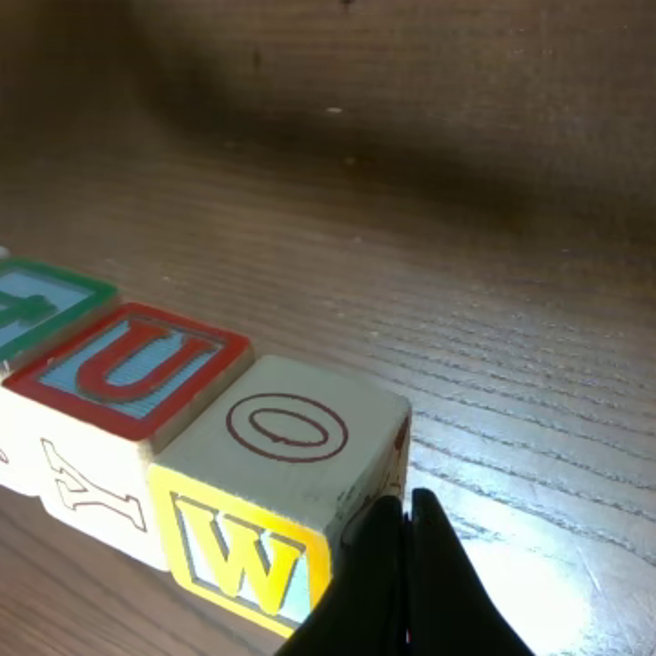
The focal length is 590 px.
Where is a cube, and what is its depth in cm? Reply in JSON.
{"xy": [274, 471], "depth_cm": 8.6}
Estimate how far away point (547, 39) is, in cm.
16.9
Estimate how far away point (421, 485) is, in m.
0.20
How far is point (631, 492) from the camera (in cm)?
16.9
